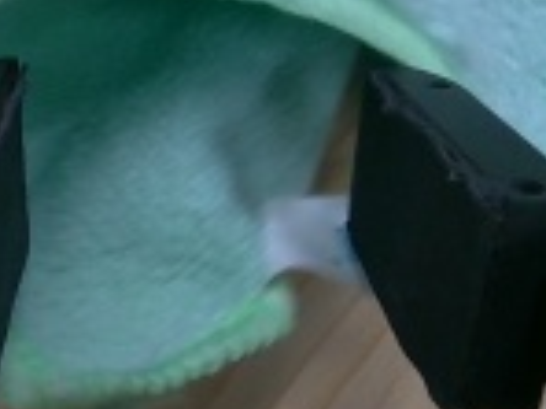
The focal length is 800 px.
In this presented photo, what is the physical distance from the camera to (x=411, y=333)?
0.306 ft

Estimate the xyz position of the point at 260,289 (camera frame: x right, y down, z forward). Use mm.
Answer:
(-2, 12, 113)

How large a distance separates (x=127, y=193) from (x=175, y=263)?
0.042 feet

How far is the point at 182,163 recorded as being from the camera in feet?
0.391

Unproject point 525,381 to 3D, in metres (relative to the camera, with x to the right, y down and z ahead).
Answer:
(0.024, 0.017, 0.085)

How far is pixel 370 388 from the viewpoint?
0.135 metres

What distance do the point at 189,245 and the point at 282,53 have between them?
37 mm

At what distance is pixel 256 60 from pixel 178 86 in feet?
0.045

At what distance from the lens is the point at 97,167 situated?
0.389 ft

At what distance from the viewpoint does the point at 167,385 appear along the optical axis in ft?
0.350

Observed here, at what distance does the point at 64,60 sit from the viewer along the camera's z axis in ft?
0.380

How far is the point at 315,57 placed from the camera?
0.134 metres

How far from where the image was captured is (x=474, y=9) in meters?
0.147

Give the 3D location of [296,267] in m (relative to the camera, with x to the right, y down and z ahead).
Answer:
(0.003, 0.009, 0.117)

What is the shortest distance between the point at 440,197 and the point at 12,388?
6.2 centimetres

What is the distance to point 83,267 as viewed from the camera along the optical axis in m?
0.111
